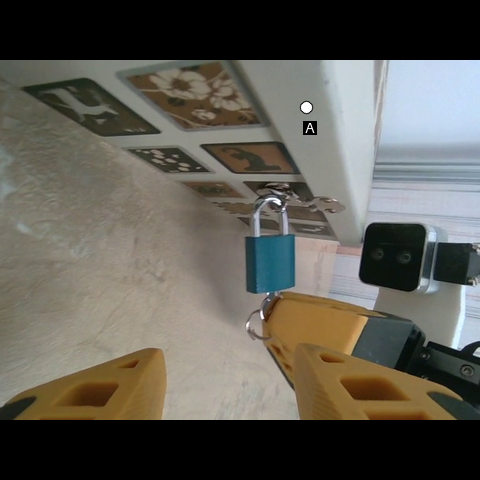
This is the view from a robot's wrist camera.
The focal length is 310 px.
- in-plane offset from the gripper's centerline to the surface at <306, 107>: 1.6 cm right, 7.0 cm up
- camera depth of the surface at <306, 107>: 6.4 cm
